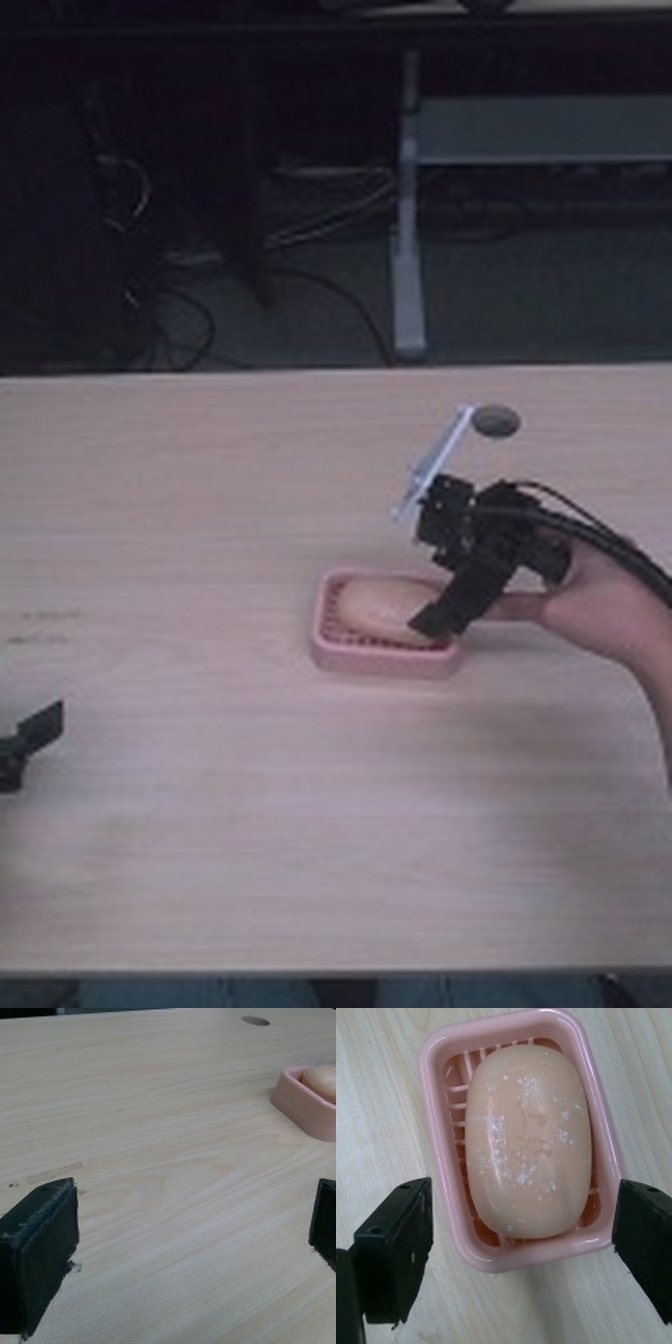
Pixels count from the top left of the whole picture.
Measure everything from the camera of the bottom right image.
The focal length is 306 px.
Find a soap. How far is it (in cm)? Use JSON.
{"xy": [528, 1140], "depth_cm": 13.2}
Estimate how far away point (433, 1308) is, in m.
0.168
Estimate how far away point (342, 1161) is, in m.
0.176
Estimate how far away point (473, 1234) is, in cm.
14.0
